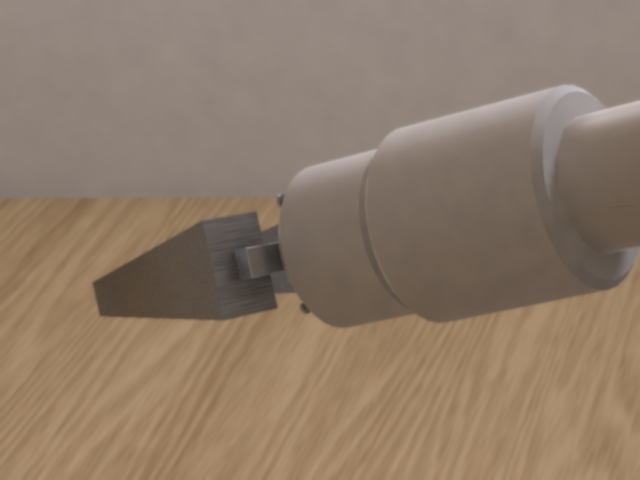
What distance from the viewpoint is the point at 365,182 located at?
80.1cm

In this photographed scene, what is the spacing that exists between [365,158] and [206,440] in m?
1.75

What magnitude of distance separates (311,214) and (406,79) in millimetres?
2216

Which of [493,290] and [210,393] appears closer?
[493,290]

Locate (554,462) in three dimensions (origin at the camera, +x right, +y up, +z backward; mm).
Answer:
(253, -240, -2482)

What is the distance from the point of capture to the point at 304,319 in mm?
2781

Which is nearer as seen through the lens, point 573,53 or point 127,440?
point 127,440

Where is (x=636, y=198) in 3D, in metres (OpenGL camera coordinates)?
(0.102, 0.013, -0.741)

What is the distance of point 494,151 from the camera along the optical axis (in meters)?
0.76

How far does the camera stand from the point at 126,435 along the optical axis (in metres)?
2.54

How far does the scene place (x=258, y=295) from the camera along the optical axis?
81.6 centimetres

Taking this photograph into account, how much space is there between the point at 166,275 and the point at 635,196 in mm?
179

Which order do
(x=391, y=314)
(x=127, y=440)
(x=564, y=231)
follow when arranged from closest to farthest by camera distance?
(x=564, y=231) → (x=391, y=314) → (x=127, y=440)

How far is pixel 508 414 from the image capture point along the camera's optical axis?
2.57 metres

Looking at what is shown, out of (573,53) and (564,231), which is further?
(573,53)

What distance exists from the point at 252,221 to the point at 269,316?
197.0 centimetres

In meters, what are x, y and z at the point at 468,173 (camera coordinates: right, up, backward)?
(0.049, 0.022, -0.764)

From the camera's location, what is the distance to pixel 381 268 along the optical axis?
789 mm

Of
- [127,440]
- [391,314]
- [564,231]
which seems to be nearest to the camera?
[564,231]

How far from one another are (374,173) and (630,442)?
69.77 inches

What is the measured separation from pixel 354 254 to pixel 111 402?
1.84m

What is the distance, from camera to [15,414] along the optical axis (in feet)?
8.50

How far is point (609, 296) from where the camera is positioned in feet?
9.26
